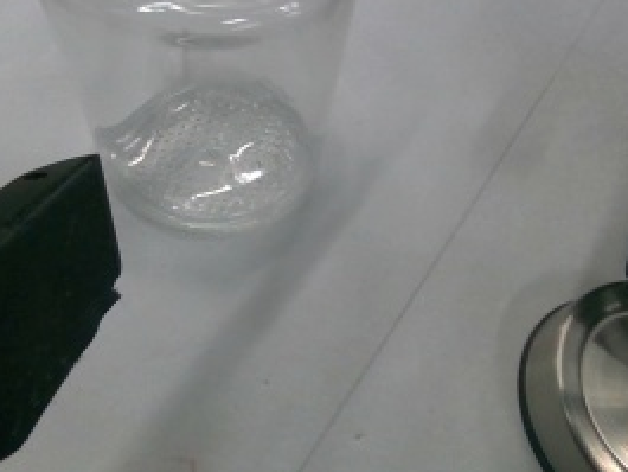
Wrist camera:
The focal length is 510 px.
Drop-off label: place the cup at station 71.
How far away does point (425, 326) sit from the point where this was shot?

160 millimetres

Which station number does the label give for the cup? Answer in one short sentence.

The label gives station 71.

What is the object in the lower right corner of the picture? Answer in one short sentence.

It is a shiny, silver metal object with a curved, dark outer edge.

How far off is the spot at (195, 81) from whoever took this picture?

199 millimetres

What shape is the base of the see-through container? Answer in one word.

Round

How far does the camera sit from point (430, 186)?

188 millimetres

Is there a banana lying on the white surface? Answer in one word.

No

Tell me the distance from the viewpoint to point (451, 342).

158 millimetres

